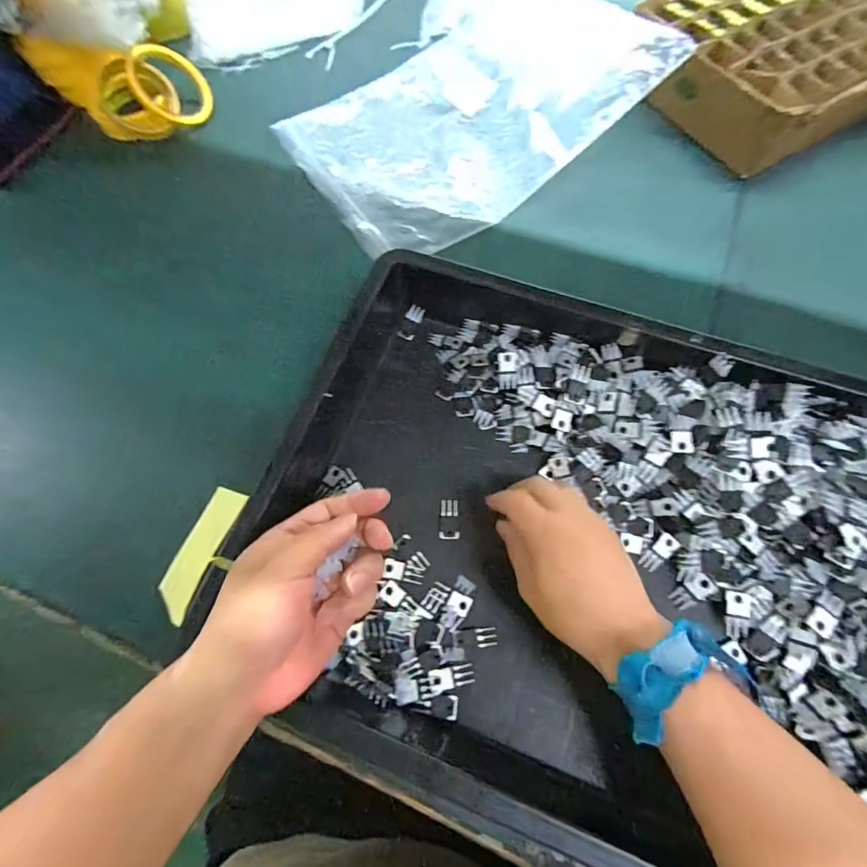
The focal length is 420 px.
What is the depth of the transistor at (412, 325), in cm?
43.3
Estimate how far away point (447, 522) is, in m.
0.370
